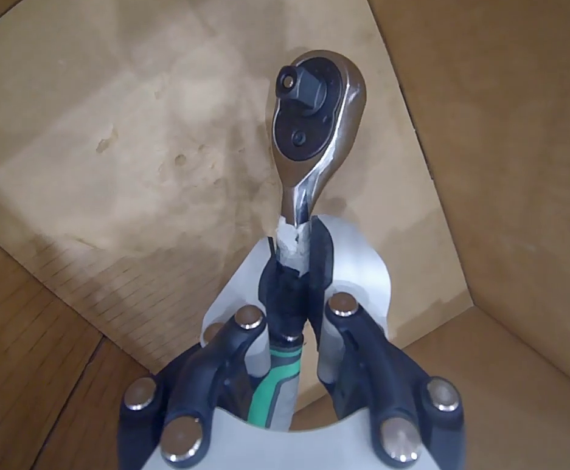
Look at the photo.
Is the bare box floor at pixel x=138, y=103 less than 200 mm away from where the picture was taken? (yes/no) Yes.
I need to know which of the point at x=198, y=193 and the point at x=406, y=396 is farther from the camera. point at x=198, y=193
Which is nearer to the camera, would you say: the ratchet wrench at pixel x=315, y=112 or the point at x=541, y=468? ratchet wrench at pixel x=315, y=112
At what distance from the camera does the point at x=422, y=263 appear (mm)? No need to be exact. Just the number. 200
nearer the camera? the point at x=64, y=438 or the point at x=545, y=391 point at x=64, y=438
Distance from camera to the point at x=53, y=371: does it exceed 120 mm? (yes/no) Yes.
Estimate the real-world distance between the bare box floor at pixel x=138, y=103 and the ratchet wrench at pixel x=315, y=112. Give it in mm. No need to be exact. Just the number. 94
